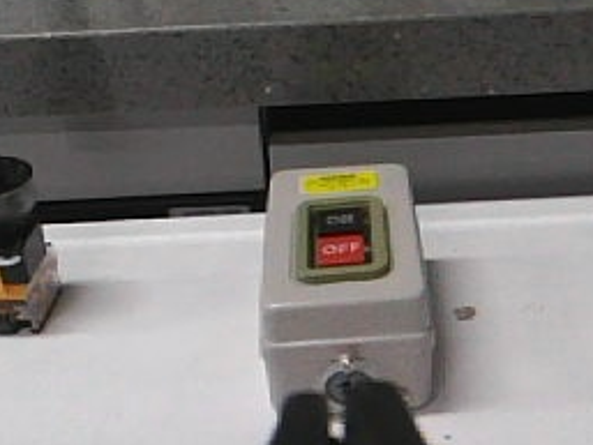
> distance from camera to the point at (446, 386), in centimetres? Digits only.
41.0
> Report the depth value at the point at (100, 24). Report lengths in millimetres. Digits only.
499
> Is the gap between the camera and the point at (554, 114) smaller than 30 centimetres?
no
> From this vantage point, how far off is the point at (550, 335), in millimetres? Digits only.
433
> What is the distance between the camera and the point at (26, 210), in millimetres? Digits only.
445
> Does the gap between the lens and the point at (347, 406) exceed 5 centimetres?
yes
